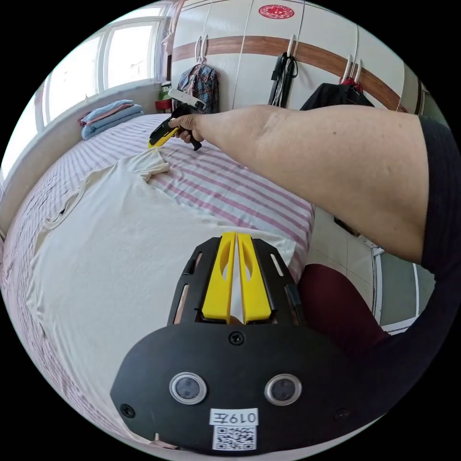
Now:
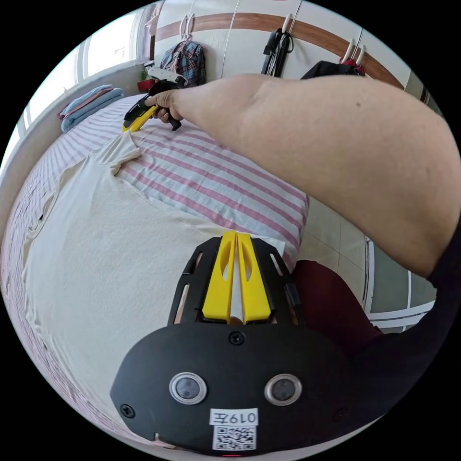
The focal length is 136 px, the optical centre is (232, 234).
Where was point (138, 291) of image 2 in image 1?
[167, 279]
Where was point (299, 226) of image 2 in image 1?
[307, 232]
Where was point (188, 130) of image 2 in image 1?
[209, 151]
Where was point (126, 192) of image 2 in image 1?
[158, 197]
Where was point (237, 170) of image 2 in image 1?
[253, 186]
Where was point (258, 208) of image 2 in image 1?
[272, 216]
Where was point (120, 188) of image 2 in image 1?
[153, 194]
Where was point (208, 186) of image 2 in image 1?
[230, 197]
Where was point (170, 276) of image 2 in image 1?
hidden
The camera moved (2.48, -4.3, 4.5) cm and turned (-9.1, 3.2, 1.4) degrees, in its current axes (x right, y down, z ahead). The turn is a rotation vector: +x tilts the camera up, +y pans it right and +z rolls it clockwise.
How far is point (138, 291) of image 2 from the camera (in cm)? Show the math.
Same point in image 1: (167, 279)
Lens distortion: too large to triangulate
Estimated depth ≈ 17.3 cm
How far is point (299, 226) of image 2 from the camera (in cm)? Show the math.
Same point in image 1: (307, 232)
Lens distortion: too large to triangulate
Estimated depth ≈ 27.3 cm
